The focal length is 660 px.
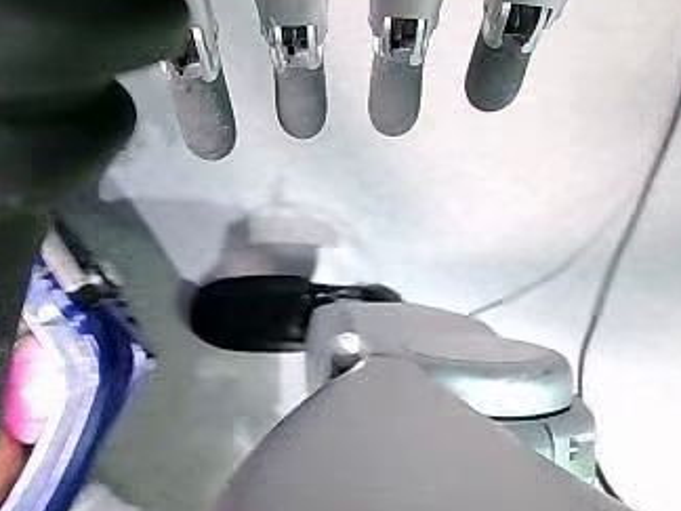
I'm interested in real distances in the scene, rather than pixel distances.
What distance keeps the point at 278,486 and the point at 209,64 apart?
0.327ft

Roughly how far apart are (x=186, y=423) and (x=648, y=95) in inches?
21.03

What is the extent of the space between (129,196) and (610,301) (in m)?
0.469

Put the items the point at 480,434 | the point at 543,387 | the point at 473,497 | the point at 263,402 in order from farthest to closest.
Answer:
the point at 263,402 > the point at 543,387 > the point at 480,434 > the point at 473,497

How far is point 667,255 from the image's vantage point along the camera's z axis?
63.0 cm

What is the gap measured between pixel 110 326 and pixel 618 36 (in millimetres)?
557

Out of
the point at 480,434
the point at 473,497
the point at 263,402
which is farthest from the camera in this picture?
the point at 263,402

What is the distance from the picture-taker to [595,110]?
2.080ft

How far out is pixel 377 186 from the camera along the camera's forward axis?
2.091ft

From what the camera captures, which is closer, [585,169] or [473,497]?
[473,497]

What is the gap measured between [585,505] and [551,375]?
0.147 meters

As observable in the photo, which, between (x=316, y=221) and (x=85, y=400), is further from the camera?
(x=316, y=221)

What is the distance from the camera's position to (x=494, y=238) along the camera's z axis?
635mm

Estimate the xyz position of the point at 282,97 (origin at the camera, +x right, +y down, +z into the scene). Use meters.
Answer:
(-0.018, -0.048, 0.204)

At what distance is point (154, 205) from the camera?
0.623m

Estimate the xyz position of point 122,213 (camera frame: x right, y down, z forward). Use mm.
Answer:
(-204, -39, 618)

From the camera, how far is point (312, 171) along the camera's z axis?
637 mm

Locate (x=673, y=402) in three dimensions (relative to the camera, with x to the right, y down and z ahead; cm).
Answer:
(32.6, 14.5, 64.3)

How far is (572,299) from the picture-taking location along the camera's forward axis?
0.633m

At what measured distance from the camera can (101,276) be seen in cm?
28.9

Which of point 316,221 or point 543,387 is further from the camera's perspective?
point 316,221

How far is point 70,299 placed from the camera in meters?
0.276

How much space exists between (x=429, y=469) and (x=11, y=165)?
0.124 m
